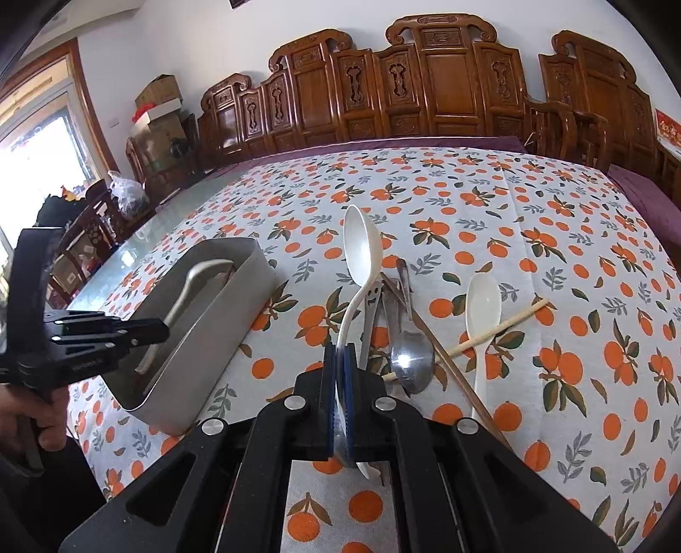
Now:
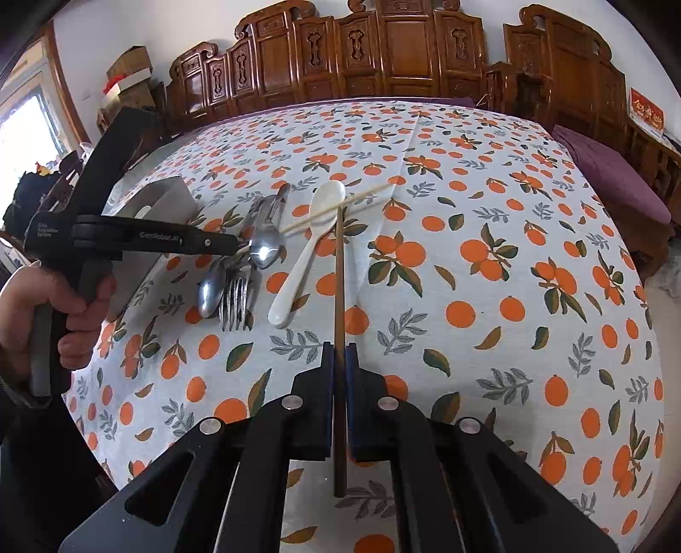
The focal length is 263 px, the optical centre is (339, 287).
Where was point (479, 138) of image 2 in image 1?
[570, 200]
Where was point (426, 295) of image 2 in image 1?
[589, 414]
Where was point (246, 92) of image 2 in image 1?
[284, 129]
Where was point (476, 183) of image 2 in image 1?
[592, 265]
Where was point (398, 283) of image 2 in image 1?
[567, 406]
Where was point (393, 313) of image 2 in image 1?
[568, 440]
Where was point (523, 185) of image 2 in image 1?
[624, 261]
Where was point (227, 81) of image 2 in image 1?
[263, 116]
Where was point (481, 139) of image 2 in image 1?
[571, 201]
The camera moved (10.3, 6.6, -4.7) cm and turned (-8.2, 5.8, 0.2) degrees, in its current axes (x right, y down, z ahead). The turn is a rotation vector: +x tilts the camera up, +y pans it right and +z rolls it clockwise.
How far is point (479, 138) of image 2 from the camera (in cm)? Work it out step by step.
Match in image 1: (570, 200)
Lens distortion: too large to triangulate
Estimated depth ≈ 33.4 cm
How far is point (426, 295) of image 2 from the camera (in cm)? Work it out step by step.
Match in image 1: (589, 414)
Lens distortion: too large to triangulate
Estimated depth ≈ 17.7 cm
